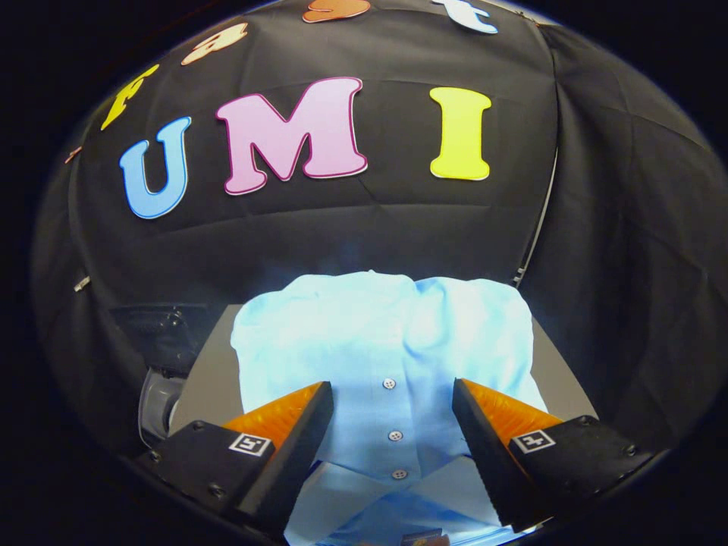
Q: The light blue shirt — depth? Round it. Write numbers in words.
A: Twelve centimetres
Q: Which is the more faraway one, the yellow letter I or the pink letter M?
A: The yellow letter I
